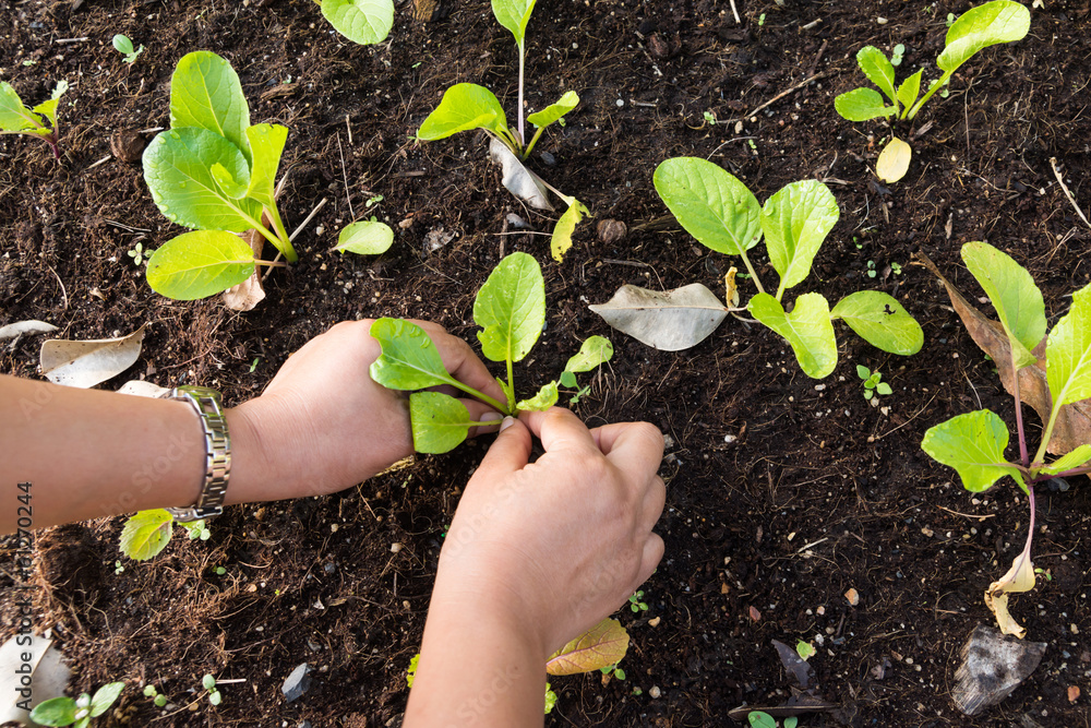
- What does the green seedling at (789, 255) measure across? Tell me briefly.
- Around 0.089 meters, I'd say.
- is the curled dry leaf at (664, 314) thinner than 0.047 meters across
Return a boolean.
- true
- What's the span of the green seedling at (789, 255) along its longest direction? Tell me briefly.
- Roughly 0.131 meters at its longest.
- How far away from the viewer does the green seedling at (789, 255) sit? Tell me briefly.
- It's about 0.334 meters away.
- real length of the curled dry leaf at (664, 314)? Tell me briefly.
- It comes to about 0.062 meters.
